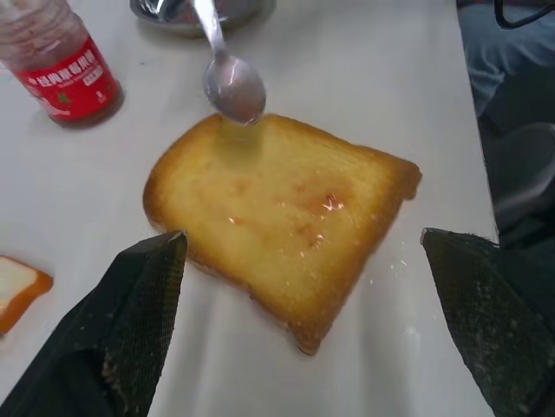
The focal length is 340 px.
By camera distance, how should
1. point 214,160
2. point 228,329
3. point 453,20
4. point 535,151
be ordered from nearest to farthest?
point 228,329 → point 214,160 → point 453,20 → point 535,151

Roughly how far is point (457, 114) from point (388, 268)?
12.2 cm

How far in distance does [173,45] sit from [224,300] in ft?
0.791

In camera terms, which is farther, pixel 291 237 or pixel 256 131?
pixel 256 131

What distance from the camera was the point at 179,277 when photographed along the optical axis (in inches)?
3.75

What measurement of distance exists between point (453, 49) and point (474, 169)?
11.8cm

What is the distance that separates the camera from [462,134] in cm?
21.2

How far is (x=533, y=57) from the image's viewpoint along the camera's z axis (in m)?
0.741

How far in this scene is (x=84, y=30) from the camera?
0.221 m

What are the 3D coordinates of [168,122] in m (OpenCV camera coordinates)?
(-0.078, -0.064, 0.247)

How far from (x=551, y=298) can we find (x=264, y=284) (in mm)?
110

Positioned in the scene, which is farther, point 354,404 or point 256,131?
point 256,131

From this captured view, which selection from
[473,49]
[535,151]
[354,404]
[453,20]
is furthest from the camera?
[473,49]

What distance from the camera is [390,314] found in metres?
0.158

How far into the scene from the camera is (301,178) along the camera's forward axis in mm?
184

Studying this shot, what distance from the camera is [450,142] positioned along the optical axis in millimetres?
209

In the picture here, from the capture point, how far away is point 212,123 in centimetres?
21.5

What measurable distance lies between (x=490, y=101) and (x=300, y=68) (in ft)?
2.535

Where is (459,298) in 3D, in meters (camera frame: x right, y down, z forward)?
(0.044, 0.021, 0.083)

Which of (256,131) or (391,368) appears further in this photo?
(256,131)

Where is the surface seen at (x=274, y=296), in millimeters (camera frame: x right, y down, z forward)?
(-1, 38, 151)

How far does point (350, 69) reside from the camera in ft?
0.840

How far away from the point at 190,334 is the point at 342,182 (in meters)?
0.107
